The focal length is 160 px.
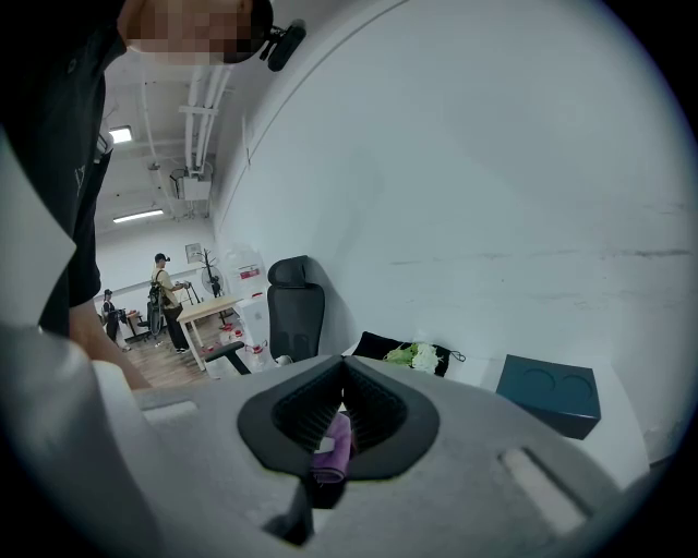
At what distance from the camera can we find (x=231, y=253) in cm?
132.1

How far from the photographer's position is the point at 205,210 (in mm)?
3492

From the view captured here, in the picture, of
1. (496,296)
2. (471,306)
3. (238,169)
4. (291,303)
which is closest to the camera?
(496,296)

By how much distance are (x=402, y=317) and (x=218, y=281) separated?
407.3 centimetres

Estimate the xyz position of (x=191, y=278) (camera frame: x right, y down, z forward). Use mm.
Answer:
(-3707, 46, 3137)

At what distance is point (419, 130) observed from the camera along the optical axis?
14.74 inches

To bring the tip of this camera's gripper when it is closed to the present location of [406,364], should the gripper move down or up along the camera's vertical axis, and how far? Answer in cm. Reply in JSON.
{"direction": "down", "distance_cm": 19.0}

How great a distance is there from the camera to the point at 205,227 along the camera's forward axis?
350.7cm

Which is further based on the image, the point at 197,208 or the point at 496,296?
the point at 197,208

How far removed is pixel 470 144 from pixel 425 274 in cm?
39.1

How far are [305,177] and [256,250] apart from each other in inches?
39.07

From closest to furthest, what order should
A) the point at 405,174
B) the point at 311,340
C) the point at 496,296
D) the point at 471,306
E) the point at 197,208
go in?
1. the point at 496,296
2. the point at 471,306
3. the point at 405,174
4. the point at 311,340
5. the point at 197,208

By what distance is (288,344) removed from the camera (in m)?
0.907

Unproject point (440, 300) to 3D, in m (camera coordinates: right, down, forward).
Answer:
(0.289, 0.073, 0.467)

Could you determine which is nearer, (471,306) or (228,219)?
(471,306)

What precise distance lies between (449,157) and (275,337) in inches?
47.15

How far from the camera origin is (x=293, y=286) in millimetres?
890

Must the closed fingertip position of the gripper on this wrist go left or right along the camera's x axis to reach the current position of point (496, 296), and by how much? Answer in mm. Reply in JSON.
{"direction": "right", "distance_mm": 409}

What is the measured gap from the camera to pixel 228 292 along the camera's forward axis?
327.8 centimetres

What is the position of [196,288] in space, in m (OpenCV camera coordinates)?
(-3.584, 0.283, 3.203)

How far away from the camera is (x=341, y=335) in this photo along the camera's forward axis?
33.09 inches

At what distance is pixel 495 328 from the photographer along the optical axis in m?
0.361

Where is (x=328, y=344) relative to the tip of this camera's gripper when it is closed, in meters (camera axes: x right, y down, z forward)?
(-0.095, 0.359, 0.848)

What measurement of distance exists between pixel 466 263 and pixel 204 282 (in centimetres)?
439.7

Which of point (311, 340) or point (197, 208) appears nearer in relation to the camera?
point (311, 340)

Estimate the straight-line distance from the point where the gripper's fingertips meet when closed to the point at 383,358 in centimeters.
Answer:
46.1

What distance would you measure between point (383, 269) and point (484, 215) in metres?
0.359
